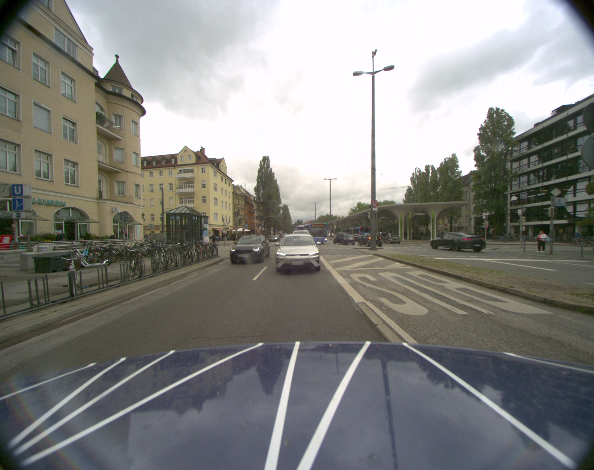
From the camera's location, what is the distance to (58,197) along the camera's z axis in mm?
17539

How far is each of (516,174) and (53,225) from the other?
69.0 m

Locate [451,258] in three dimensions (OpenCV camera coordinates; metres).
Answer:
(9.39, 1.27, 12.74)

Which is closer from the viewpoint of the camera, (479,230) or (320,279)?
(320,279)

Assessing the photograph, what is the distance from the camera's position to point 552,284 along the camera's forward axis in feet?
20.7

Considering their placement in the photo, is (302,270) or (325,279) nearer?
(325,279)

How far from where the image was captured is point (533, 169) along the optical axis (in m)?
40.7

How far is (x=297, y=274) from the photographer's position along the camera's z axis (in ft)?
27.7

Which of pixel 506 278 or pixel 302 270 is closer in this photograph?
pixel 506 278

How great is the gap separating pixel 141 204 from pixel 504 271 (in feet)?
109

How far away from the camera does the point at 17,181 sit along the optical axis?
593 inches

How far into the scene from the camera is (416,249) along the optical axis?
19.5m

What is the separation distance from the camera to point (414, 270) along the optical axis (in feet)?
27.5

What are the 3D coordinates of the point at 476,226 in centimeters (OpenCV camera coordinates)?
(5069, -307, 5925)

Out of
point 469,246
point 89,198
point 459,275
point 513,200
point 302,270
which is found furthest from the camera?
point 513,200

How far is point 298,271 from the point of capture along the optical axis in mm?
7490

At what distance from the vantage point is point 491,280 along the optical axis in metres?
6.14

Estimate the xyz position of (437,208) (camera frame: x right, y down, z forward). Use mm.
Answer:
(25063, -5091, 37508)

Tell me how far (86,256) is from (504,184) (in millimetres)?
61052

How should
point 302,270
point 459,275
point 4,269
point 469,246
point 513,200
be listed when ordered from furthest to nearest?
point 513,200 > point 469,246 > point 4,269 > point 302,270 > point 459,275

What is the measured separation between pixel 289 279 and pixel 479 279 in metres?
5.94

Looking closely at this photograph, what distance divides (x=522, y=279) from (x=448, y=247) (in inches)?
489

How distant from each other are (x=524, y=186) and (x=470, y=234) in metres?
22.3
